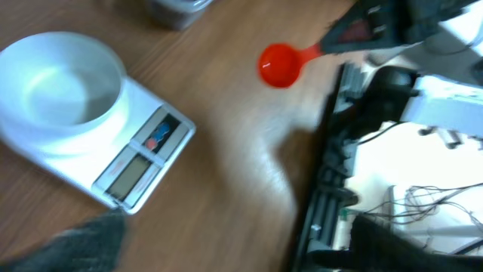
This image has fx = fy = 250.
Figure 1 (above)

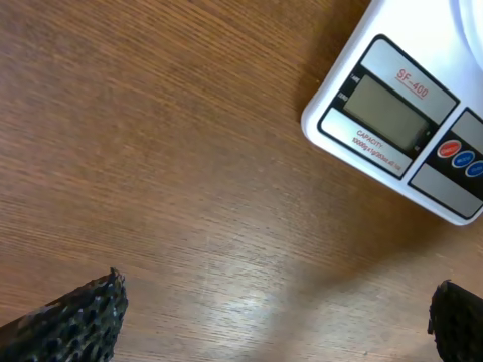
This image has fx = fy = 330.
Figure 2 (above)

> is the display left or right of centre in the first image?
left
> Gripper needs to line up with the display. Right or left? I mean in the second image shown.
right
